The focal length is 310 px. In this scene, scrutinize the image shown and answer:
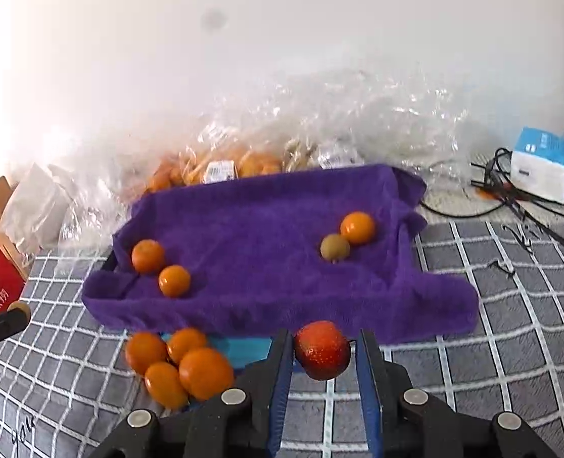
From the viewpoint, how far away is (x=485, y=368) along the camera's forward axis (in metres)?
0.173

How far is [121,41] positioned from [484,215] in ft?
2.197

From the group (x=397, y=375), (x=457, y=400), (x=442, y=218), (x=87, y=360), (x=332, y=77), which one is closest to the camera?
(x=397, y=375)

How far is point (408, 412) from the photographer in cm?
6.2

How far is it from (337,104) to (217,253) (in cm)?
27.0

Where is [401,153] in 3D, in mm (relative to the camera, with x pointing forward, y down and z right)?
(411, -110, 166)

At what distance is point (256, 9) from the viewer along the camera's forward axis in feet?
1.338

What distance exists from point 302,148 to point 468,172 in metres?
0.231

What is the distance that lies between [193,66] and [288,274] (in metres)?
0.413

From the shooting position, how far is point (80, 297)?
13.54 inches

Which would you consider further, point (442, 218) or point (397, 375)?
point (442, 218)

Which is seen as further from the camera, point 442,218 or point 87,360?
point 442,218

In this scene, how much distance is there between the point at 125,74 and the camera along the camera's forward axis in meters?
0.504

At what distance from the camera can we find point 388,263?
0.872ft

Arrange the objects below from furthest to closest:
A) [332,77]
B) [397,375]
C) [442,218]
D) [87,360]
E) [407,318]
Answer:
1. [332,77]
2. [442,218]
3. [87,360]
4. [407,318]
5. [397,375]

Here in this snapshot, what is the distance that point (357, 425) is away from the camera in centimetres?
17.1

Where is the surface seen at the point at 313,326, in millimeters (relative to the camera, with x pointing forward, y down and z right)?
(115, 37, 12)

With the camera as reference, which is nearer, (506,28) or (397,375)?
(397,375)

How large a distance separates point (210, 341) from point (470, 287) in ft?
0.722

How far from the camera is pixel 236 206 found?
1.331 feet

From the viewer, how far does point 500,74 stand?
37.1 centimetres

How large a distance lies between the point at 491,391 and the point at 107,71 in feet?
2.458

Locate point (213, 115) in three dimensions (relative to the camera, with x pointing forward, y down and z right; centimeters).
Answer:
(46.2, -18.0, -11.2)
